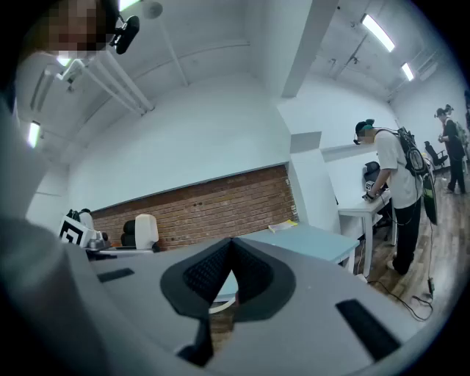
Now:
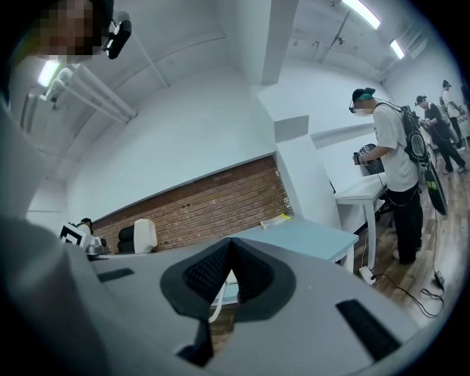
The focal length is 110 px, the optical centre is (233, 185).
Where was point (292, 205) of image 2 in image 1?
[298, 212]
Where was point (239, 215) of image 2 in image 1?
[248, 218]
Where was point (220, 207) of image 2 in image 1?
[231, 209]
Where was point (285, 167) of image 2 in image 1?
[296, 177]
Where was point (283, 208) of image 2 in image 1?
[290, 214]
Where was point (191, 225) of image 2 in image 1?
[201, 224]
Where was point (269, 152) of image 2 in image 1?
[282, 161]
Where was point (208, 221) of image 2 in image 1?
[218, 221]
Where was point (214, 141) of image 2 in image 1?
[232, 145]
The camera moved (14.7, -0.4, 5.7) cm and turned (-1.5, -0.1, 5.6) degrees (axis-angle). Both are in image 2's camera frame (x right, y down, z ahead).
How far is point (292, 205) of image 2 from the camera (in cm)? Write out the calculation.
In image 1: (298, 212)
Lens distortion: too large to triangulate
Depth by eye ~ 107.2 cm
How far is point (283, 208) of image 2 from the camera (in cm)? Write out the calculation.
In image 1: (290, 214)
Lens distortion: small
With the camera's turn undone = (290, 214) rotated by (1.5, 0.1, -5.6) degrees = (292, 205)
Parallax in x = 292 - 283 = 9 px, too small to triangulate
Depth by eye ~ 111.6 cm
